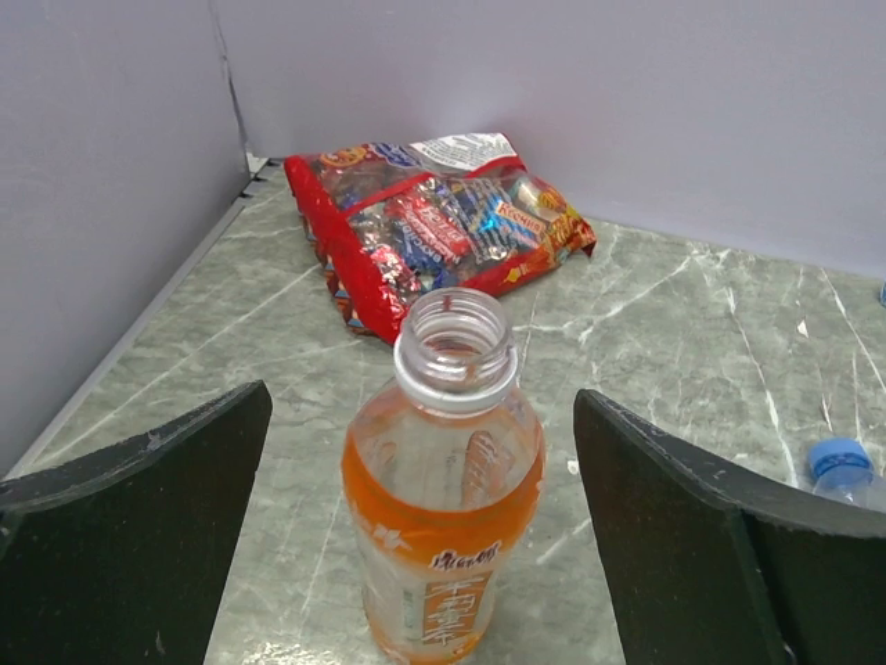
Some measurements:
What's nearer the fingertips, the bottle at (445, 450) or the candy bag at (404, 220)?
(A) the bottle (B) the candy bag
(A)
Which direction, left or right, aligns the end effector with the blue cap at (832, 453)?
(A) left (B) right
(B)
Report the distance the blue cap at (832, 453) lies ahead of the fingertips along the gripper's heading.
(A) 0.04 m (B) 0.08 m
(B)
